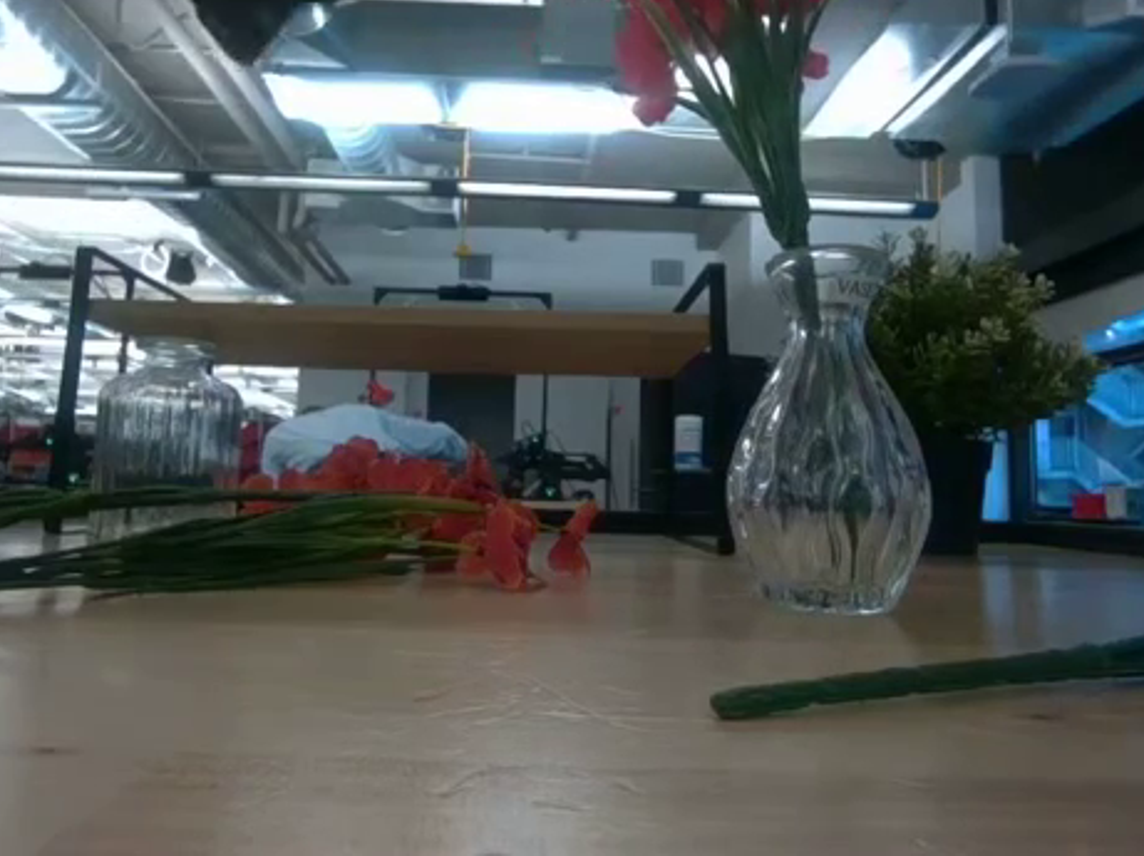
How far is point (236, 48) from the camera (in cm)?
41.0
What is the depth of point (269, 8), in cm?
41.9
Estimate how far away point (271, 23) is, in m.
0.419
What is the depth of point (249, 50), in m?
0.417
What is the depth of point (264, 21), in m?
0.419
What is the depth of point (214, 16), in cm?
37.8
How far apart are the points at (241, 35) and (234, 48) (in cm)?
1.9
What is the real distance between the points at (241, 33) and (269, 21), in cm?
1.6
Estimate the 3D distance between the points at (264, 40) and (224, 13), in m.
0.043
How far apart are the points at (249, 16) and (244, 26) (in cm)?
0.6
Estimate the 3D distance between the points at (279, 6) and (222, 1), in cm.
6.3
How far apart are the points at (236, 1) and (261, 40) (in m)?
0.062
